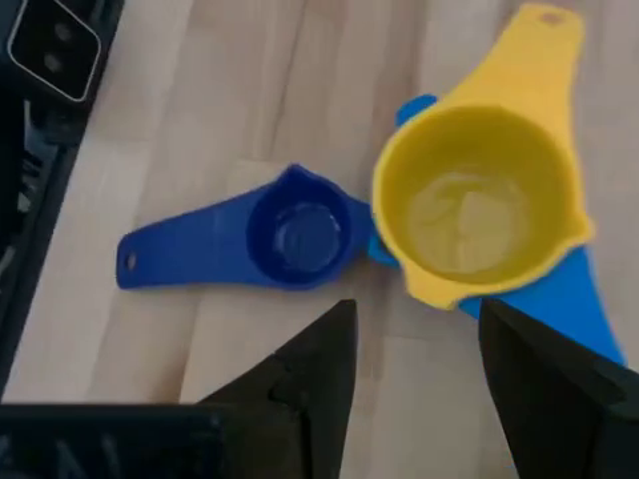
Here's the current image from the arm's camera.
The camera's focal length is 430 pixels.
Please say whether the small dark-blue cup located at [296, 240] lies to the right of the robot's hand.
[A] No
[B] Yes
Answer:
A
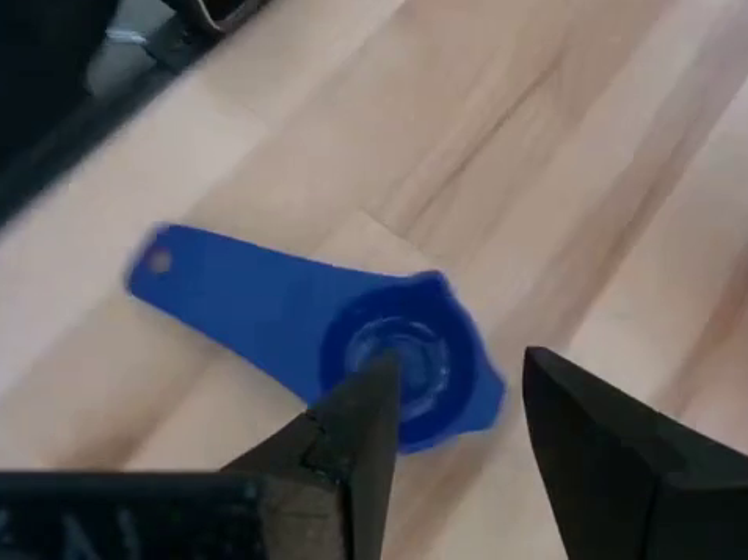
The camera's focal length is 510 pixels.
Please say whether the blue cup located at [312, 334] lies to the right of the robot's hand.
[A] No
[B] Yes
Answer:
A
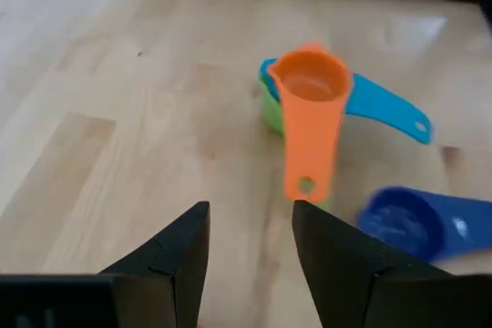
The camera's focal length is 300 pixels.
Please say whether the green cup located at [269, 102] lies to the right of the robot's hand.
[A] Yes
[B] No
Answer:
A
